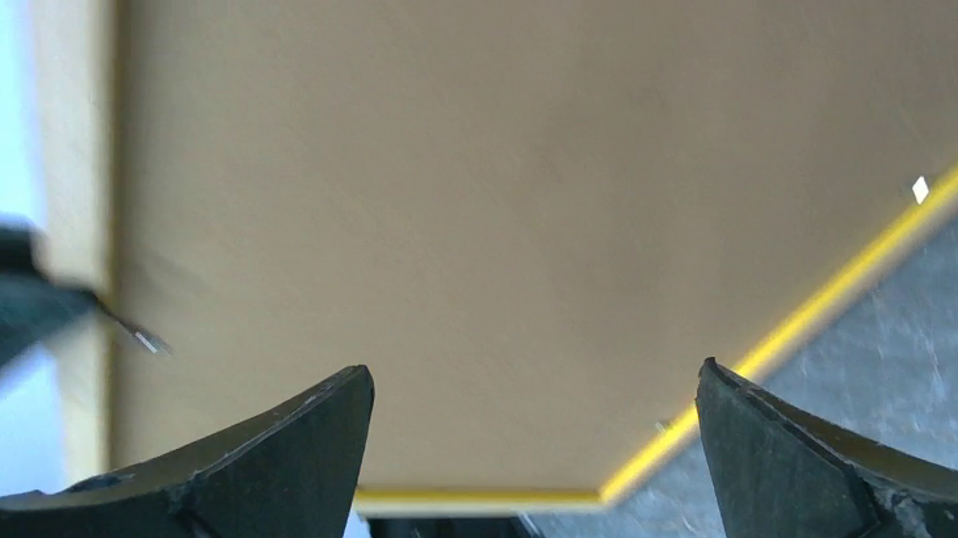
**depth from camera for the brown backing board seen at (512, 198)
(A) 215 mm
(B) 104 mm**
(A)

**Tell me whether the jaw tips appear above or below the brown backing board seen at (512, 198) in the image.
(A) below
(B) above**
(A)

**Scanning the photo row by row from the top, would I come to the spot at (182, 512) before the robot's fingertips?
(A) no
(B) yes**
(A)

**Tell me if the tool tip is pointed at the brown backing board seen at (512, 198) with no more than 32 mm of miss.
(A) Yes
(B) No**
(A)

